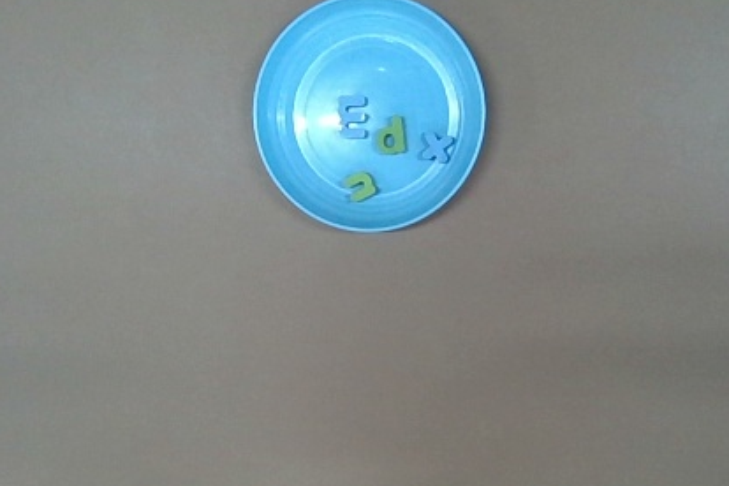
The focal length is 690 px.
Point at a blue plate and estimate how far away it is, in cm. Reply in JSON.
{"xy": [370, 101], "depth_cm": 59.5}
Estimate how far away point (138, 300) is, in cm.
64.8
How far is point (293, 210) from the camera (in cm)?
62.3
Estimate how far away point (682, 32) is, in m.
0.57
